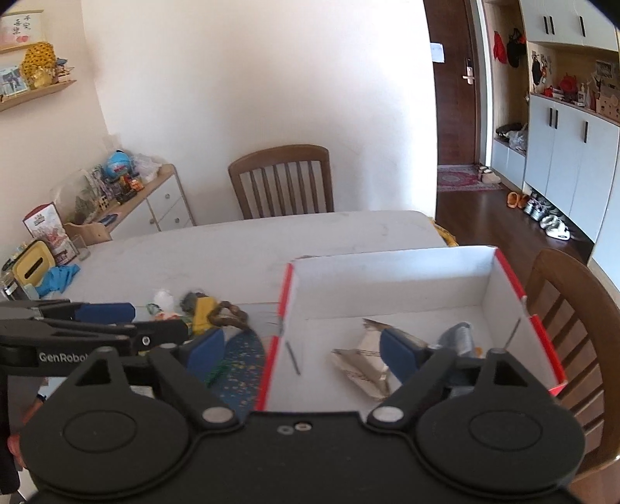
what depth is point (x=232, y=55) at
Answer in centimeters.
Estimated at 97.1 cm.
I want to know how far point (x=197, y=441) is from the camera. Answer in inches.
I'd say 1.9 in.
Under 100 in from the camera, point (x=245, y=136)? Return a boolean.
True
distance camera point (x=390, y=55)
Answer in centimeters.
Its depth is about 93.7 cm.
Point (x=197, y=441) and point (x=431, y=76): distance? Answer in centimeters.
138.1 cm or so.
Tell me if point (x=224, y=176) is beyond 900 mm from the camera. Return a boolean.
True
